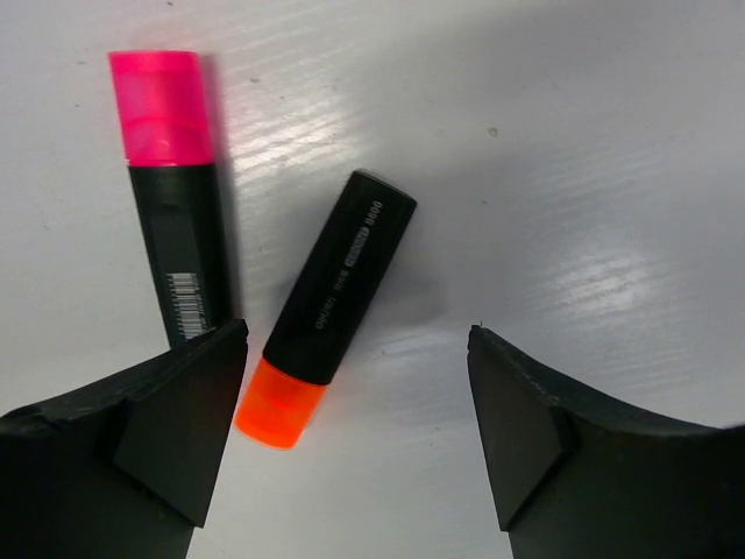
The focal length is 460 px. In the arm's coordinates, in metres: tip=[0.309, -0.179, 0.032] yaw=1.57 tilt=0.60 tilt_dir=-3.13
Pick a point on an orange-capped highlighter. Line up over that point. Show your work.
Orange-capped highlighter: at (355, 247)
Spot straight below the gripper: (355, 324)
Offset right in the image: about 0.000 m
Offset up in the image: about 0.028 m
Image right, in the arm's axes = (cos(yaw), sin(yaw)) = (cos(1.57), sin(1.57)) = (0.001, 1.000)
Image up, in the arm's axes = (-sin(yaw), cos(yaw)) = (-1.000, 0.001)
Move = offset right * image right + offset up * image up = 0.000 * (0.001, 1.000) + 0.028 * (-1.000, 0.001) = (-0.028, 0.000) m
Goal = tip + move = (0.309, -0.179) + (-0.028, 0.000) = (0.281, -0.179) m
Distance to move = sqrt((-0.028)^2 + 0.000^2) = 0.028 m
Lined up before the move (within 0.02 m)? 0.028 >= 0.02, so no
